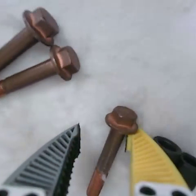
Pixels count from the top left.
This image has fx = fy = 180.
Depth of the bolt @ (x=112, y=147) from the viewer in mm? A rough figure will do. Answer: 119 millimetres
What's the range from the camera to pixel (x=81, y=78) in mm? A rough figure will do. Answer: 117 millimetres
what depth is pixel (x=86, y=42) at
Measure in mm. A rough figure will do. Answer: 110 millimetres
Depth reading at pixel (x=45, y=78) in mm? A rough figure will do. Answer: 111 millimetres
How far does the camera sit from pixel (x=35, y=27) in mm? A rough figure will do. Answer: 96 millimetres
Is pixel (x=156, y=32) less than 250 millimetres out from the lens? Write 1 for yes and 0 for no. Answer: 1
